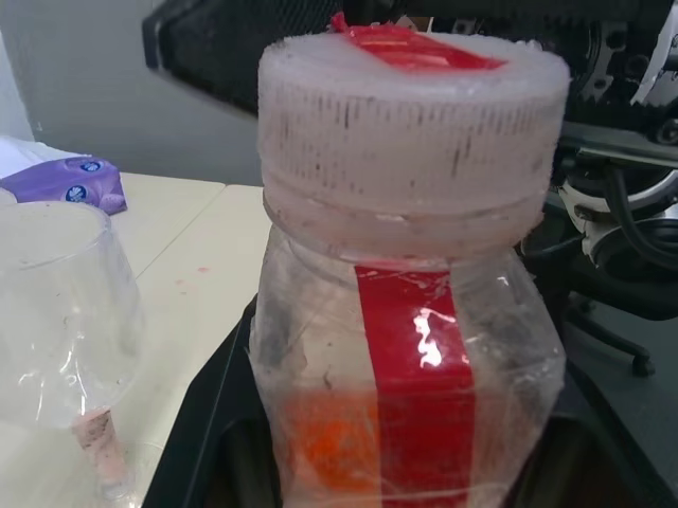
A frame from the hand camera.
<question>Compute the depth of point (195, 383) in camera coordinates.</question>
<answer>6.6 centimetres.</answer>
<question>Compute the depth of point (257, 427) in camera coordinates.</question>
<answer>6.1 centimetres.</answer>
<question>Compute the depth of point (289, 490) in camera coordinates.</question>
<answer>6.4 centimetres.</answer>
<question>Compute the depth of point (40, 120) in camera coordinates.</question>
<answer>80.3 centimetres.</answer>
<question>Compute the depth of point (59, 152) in camera coordinates.</question>
<answer>58.8 centimetres.</answer>
<question>Compute the depth of point (64, 218) in camera coordinates.</question>
<answer>17.5 centimetres.</answer>
<question>what is distance of point (271, 440) to the camera</question>
<answer>6.2 centimetres.</answer>
<question>Between point (257, 427) and point (195, 383), how far is it?</question>
<answer>1.3 centimetres.</answer>
